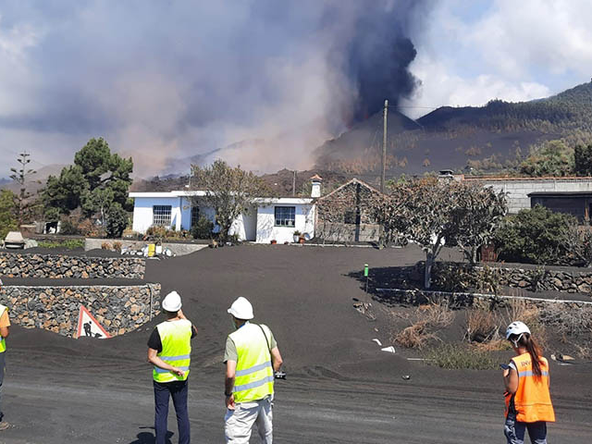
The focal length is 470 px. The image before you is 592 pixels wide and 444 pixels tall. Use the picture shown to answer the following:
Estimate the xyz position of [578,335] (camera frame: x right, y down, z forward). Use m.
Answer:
(8.65, 3.48, 15.09)

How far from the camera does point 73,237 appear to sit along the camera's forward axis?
3744 centimetres

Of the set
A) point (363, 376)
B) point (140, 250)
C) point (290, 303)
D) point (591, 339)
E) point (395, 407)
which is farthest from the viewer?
point (140, 250)

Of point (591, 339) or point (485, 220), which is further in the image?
point (485, 220)

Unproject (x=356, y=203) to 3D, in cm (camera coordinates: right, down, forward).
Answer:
(426, -128, 3386)

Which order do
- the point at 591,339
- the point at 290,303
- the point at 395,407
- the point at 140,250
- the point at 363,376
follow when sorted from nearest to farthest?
the point at 395,407 → the point at 363,376 → the point at 591,339 → the point at 290,303 → the point at 140,250

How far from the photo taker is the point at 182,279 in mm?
20632

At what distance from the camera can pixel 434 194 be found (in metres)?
18.3

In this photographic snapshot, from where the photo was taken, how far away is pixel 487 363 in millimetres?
11999

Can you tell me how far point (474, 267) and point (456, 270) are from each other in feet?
2.13

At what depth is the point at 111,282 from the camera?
18724 millimetres

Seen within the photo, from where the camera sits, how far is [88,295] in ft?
57.0

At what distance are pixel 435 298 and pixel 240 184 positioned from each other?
17577mm

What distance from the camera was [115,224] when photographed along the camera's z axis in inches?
1415

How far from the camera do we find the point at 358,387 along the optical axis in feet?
34.7

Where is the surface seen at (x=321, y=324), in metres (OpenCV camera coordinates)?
(0.82, 3.38, 15.69)

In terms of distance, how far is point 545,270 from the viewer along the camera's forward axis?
61.1 feet

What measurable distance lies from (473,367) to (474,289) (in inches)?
273

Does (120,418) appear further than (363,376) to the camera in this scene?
No

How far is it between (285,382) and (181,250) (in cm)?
1980

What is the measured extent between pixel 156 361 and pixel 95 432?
2.42m

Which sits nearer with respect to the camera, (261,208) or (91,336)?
(91,336)

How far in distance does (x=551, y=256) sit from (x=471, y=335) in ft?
25.9
